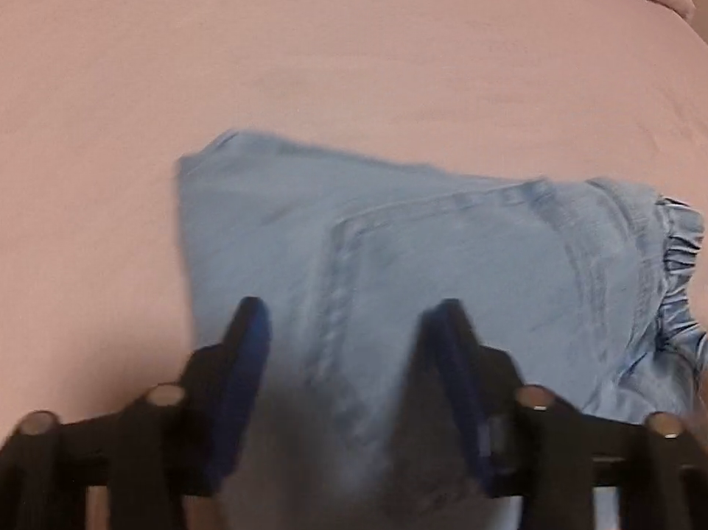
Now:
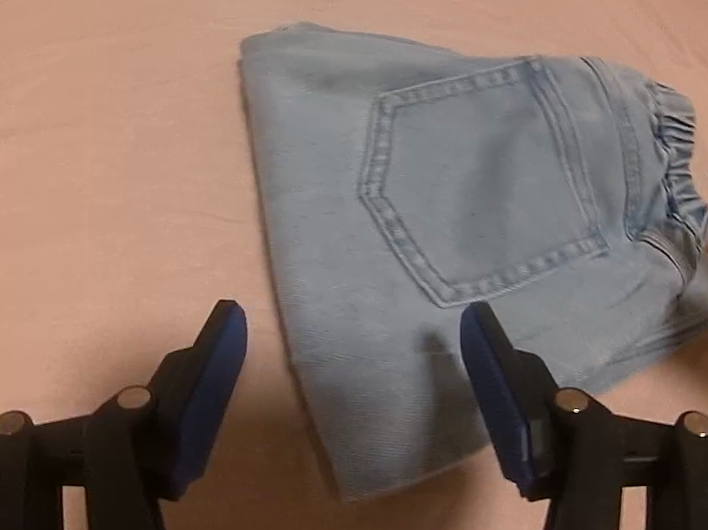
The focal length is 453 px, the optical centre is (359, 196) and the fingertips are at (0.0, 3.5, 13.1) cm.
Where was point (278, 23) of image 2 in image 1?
[227, 121]
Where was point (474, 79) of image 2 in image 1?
[462, 197]
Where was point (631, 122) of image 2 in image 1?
[648, 254]
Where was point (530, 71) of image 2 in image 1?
[535, 192]
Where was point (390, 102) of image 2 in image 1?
[351, 228]
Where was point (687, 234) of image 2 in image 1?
[682, 367]
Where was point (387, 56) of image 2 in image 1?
[346, 181]
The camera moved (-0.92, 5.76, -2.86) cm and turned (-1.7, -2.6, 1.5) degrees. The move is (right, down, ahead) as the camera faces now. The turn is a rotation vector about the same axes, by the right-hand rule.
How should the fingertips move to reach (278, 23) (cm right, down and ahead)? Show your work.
In image 1: (227, 121)
Lens distortion: too large to triangulate
Depth by eye ~ 25.7 cm
Right of the camera ~ -4.9 cm
Down from the camera ~ -10.5 cm
Offset = (right, down, depth) - fingertips = (-4.9, -10.5, 25.7) - (0.0, 3.5, 13.1) = (-4.9, -14.0, 12.6) cm
If I closed now, would that point be between the fingertips? no
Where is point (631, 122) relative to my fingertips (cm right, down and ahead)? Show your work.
In image 1: (648, 254)
Lens distortion: too large to triangulate
Depth by eye ~ 18.2 cm
Right of the camera ~ 12.7 cm
Down from the camera ~ -3.5 cm
Offset = (right, down, depth) - fingertips = (12.7, -3.5, 18.2) - (0.0, 3.5, 13.1) = (12.7, -7.0, 5.1) cm
If I closed now, would that point be between the fingertips? no
